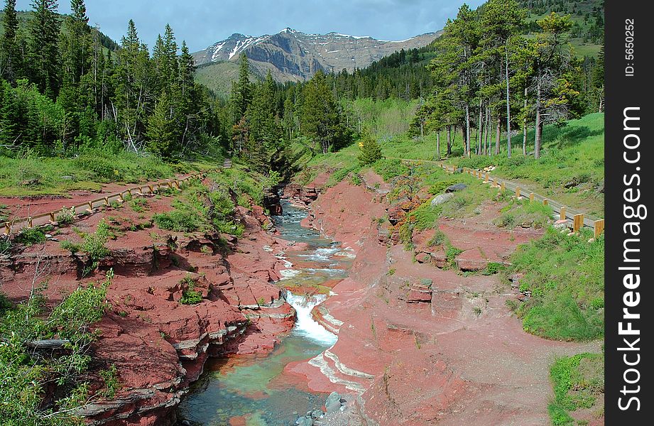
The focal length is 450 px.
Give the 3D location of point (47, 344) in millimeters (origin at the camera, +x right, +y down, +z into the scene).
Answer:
(-8328, 3921, 13273)

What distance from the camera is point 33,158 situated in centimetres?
4197

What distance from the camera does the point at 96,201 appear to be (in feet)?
95.9

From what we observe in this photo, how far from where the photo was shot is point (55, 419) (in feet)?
33.8

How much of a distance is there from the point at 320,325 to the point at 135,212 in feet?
47.5

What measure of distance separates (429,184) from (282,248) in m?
14.6

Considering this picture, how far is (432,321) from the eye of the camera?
20.1 metres

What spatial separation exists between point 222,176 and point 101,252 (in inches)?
1536

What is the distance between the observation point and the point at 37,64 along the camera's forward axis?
64688 mm

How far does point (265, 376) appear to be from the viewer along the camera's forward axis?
812 inches

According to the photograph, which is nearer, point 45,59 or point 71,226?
point 71,226

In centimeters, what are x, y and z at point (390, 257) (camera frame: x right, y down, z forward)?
(391, 272, 2731)

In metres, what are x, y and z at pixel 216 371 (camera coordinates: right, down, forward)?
(-5.23, 7.50, 21.06)

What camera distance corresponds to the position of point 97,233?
22156 mm

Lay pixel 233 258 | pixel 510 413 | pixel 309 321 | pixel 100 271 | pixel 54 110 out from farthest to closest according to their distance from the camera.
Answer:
pixel 54 110 > pixel 233 258 > pixel 309 321 > pixel 100 271 > pixel 510 413

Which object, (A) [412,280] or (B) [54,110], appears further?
(B) [54,110]

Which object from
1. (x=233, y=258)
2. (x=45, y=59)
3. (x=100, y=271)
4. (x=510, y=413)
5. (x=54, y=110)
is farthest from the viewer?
(x=45, y=59)

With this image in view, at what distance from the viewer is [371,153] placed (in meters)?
60.0

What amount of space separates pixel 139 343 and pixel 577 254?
17.8 metres

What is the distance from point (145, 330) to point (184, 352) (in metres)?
2.01

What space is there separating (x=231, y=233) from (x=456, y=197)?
18.8m

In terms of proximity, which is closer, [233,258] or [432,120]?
[233,258]

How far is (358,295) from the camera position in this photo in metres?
27.2
